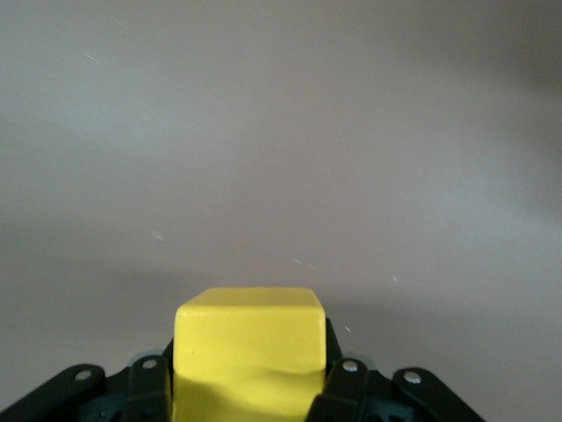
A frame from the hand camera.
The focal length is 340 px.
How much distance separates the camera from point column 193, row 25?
roughly 26.3 cm

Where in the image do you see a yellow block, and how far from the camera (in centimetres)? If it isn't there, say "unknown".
column 248, row 352, 10.8 cm

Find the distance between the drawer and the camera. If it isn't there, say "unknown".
unknown

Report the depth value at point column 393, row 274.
roughly 27.4 cm

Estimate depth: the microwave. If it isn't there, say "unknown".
unknown

